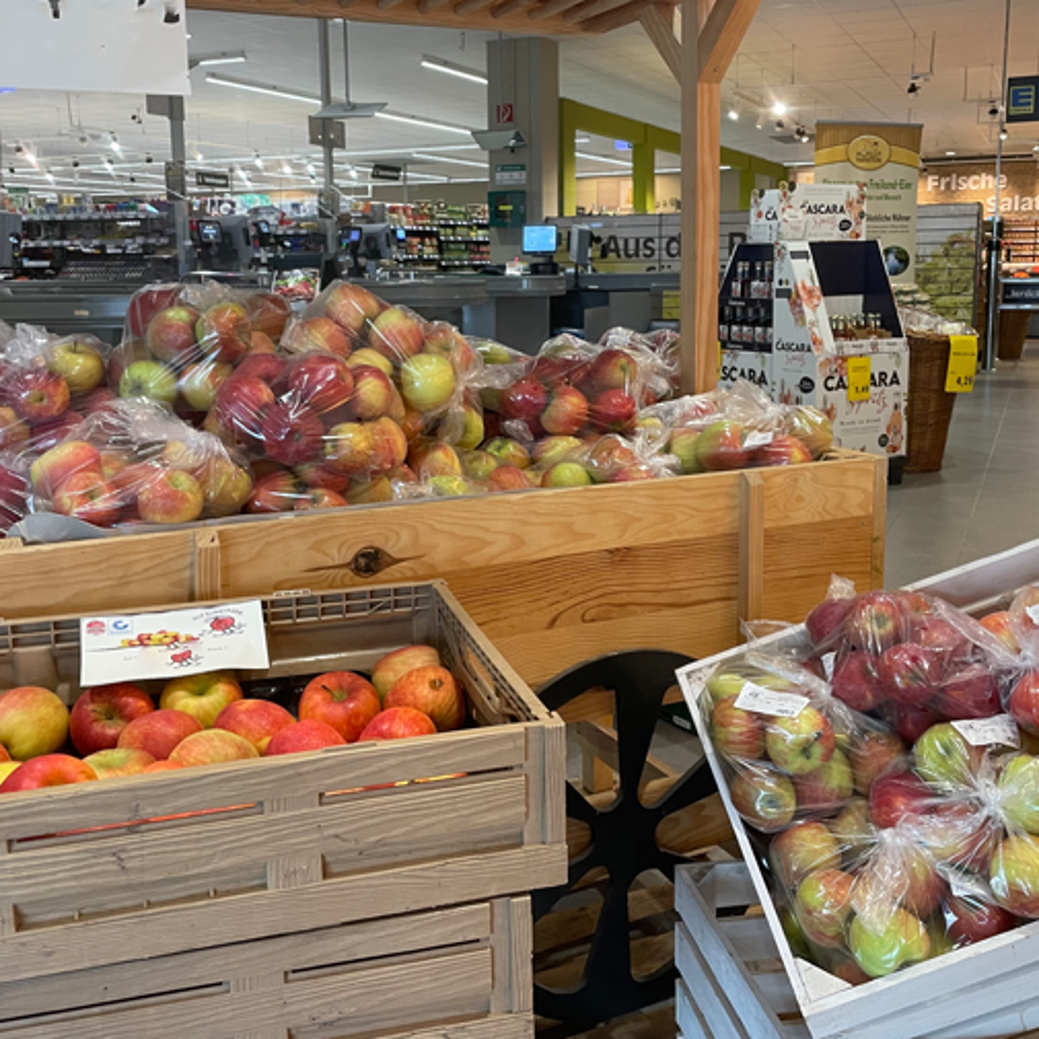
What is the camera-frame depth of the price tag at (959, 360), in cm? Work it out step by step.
Edge pixels: (965, 334), (958, 393)
True size parallel to the image plane ≈ 33.3 cm
Apparent size = sqrt((965 - 958)^2 + (393 - 334)^2) = 59 px
Focal length ≈ 1160 px
Distance from the camera = focal length * true size / apparent size = 1160 * 33.3 / 59 = 654.7 cm
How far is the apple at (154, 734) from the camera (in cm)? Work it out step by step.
Edge pixels: (117, 747), (202, 726)
True size parallel to the image plane ≈ 9.8 cm
Apparent size = sqrt((202 - 117)^2 + (747 - 726)^2) = 88 px
Distance from the camera = focal length * true size / apparent size = 1160 * 9.8 / 88 = 129.2 cm
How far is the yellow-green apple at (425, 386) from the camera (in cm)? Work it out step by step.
Edge pixels: (428, 353), (428, 412)
True size parallel to the image plane ≈ 9.6 cm
Apparent size = 412 - 353 = 59 px
Distance from the camera = focal length * true size / apparent size = 1160 * 9.6 / 59 = 188.7 cm
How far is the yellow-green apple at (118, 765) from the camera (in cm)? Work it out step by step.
Edge pixels: (89, 765), (152, 756)
True size parallel to the image plane ≈ 6.7 cm
Apparent size = sqrt((152 - 89)^2 + (765 - 756)^2) = 64 px
Distance from the camera = focal length * true size / apparent size = 1160 * 6.7 / 64 = 121.4 cm
